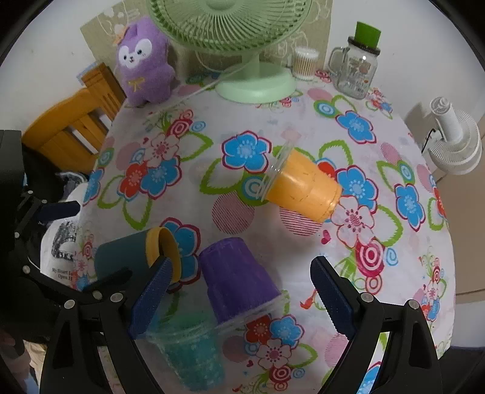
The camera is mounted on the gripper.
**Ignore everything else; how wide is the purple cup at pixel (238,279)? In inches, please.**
~2.1 inches

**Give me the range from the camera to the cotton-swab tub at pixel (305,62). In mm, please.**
~299 millimeters

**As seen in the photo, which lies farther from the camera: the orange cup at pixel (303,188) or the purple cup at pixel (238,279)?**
The orange cup

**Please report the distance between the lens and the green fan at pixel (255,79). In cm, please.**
~31.1 centimeters

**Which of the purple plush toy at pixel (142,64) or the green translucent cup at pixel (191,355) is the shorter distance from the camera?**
The green translucent cup

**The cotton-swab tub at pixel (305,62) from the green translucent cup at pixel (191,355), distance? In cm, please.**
~51.3 centimeters

